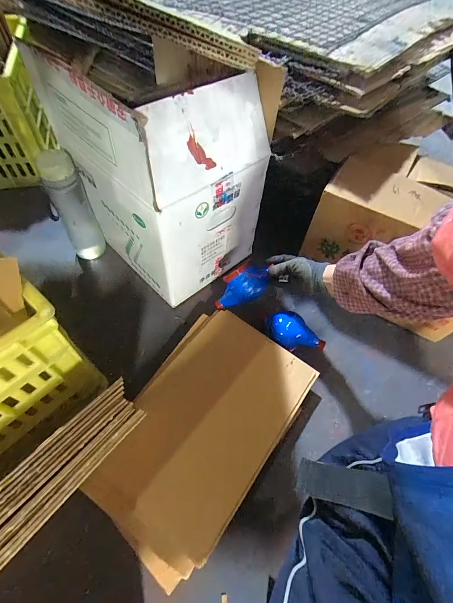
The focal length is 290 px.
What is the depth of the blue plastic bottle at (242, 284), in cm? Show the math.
Edge pixels: (216, 302), (269, 283)
Real span ≈ 13.1 cm
Span in pixels = √((269 - 216)² + (302 - 283)²) = 56 px
Depth = focal length × real span / span in pixels = 290 × 13.1 / 56 = 67.8 cm
